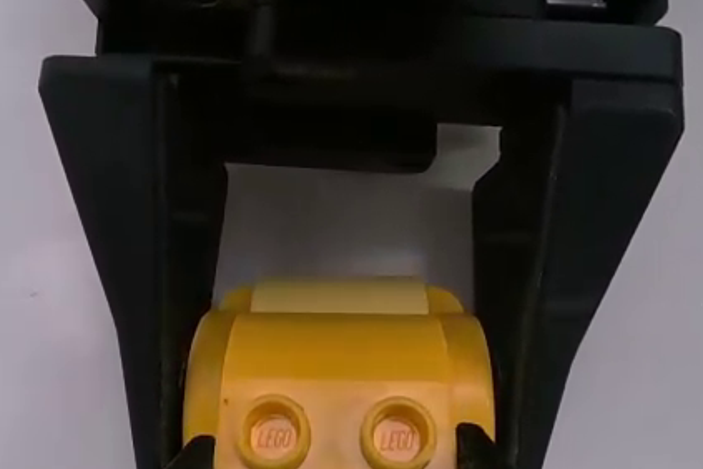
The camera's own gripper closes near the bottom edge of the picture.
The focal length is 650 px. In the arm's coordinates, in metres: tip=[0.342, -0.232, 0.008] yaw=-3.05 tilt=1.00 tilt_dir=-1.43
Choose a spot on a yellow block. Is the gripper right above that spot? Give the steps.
Yellow block: pixel (334, 391)
Where the gripper would land: (335, 468)
Gap right in the picture ≈ 0.001 m
Gap up in the picture ≈ 0.008 m
Picture right, in the arm's axes = (cos(yaw), sin(yaw)) = (cos(-3.05), sin(-3.05)) = (-0.996, -0.091)
Picture up, in the arm's axes = (-sin(yaw), cos(yaw)) = (0.091, -0.996)
Move = gap right · picture right + gap up · picture up = 0.001 · (-0.996, -0.091) + 0.008 · (0.091, -0.996) = (0.000, -0.008) m
Goal = tip + move = (0.342, -0.232) + (0.000, -0.008) = (0.342, -0.240) m
Length of the move = √(0.000² + (-0.008)²) = 0.008 m
Lined up (within 0.02 m)? 0.008 < 0.02, so yes
